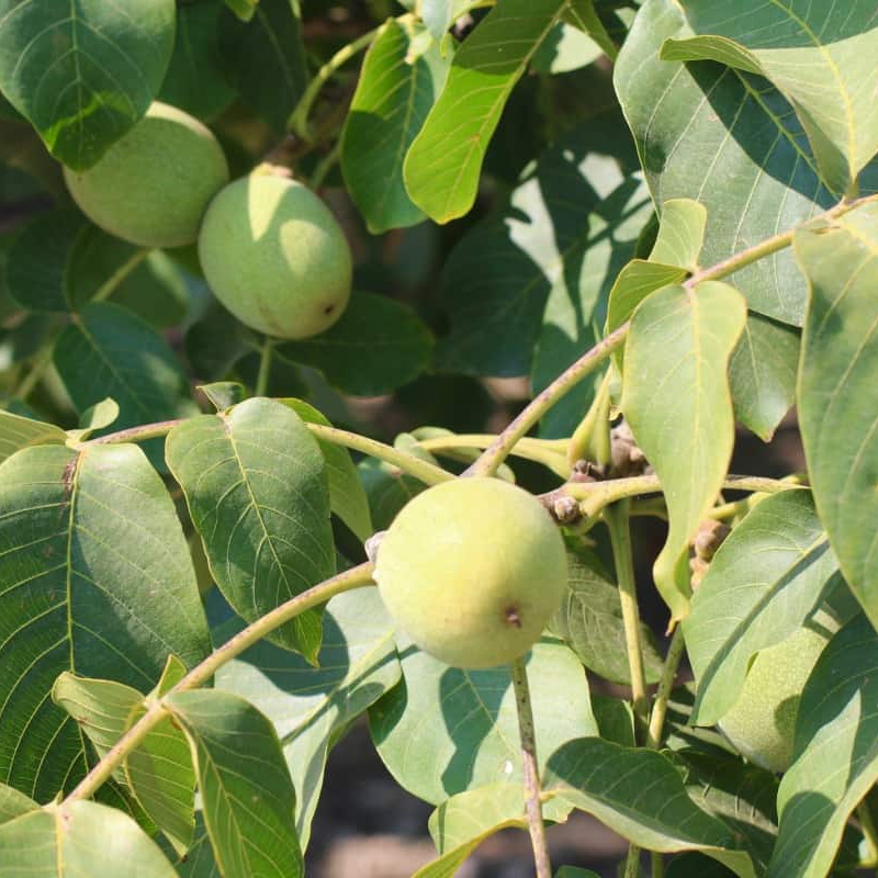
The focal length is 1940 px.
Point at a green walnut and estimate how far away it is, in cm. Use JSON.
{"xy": [473, 572], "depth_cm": 43.4}
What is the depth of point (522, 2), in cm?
55.2
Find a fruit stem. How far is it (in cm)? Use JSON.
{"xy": [212, 666], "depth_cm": 46.1}
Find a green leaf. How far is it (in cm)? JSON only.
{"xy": [64, 599], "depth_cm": 49.4}
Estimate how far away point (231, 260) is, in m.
0.628
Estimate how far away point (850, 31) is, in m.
0.496
